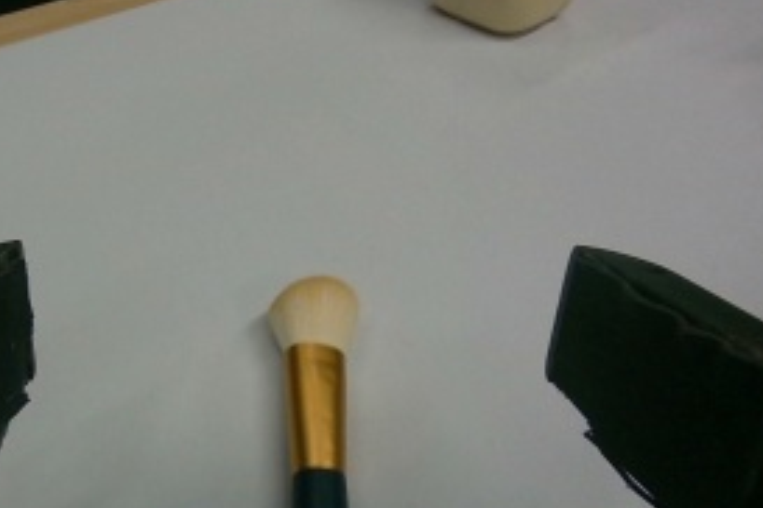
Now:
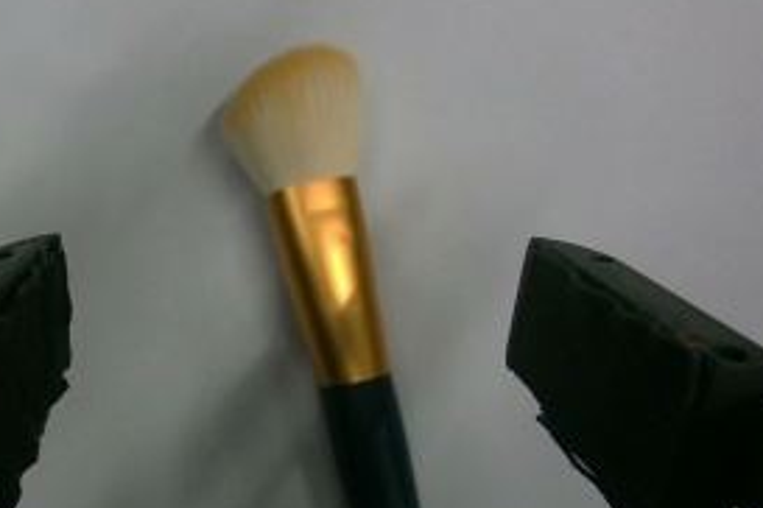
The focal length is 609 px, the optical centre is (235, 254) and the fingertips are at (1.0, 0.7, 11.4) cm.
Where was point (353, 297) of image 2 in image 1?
[328, 415]
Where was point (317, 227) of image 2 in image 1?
[314, 368]
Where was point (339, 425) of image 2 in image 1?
[299, 501]
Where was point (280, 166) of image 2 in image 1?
[299, 328]
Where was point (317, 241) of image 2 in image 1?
[312, 376]
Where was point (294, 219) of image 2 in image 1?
[300, 360]
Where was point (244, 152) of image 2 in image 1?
[278, 321]
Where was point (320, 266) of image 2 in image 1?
[310, 391]
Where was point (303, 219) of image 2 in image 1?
[305, 362]
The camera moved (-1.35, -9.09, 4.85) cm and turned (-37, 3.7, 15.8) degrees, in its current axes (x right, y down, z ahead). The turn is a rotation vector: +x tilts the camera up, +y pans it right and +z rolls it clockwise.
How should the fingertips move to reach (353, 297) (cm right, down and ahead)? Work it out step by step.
Match in image 1: (328, 415)
Lens distortion: small
With the camera's turn undone = (328, 415) rotated by (37, -3.7, -15.8) degrees = (276, -17)
Parallax in y = -17 − 297 = -314 px
Pixels from centre = -17 − 254 = -271 px
Depth = (focal length × move down − pixels from centre × move ahead) ÷ parallax = (609 × (-9.09) − (-271) × 4.85) ÷ (-314) = (-5535.81 − (-1314.35)) ÷ (-314) = -4221.46 ÷ (-314) = 13.4 cm
Right of the camera = (x − centre x) × depth ÷ focal length = (353 − 235) × 13.4 ÷ 609 = 2.6 cm
Down from the camera = (y − centre y) × depth ÷ focal length = (297 − 254) × 13.4 ÷ 609 = 0.9 cm
Offset = (right, down, depth) − fingertips = (2.6, 0.9, 13.4) − (1.0, 0.7, 11.4) = (1.6, 0.2, 2.0) cm
Between the fingers? no
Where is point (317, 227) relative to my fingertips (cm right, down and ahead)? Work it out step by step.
Match in image 1: (314, 368)
Lens distortion: small
With the camera's turn undone = (314, 368) rotated by (37, -3.7, -15.8) degrees = (251, -67)
Parallax in y = -67 − 227 = -294 px
Pixels from centre = -67 − 254 = -321 px
Depth = (focal length × move down − pixels from centre × move ahead) ÷ parallax = (609 × (-9.09) − (-321) × 4.85) ÷ (-294) = (-5535.81 − (-1556.85)) ÷ (-294) = -3978.96 ÷ (-294) = 13.5 cm
Right of the camera = (x − centre x) × depth ÷ focal length = (317 − 235) × 13.5 ÷ 609 = 1.8 cm
Down from the camera = (y − centre y) × depth ÷ focal length = (227 − 254) × 13.5 ÷ 609 = -0.6 cm
Offset = (right, down, depth) − fingertips = (1.8, -0.6, 13.5) − (1.0, 0.7, 11.4) = (0.8, -1.3, 2.1) cm
Between the fingers? no
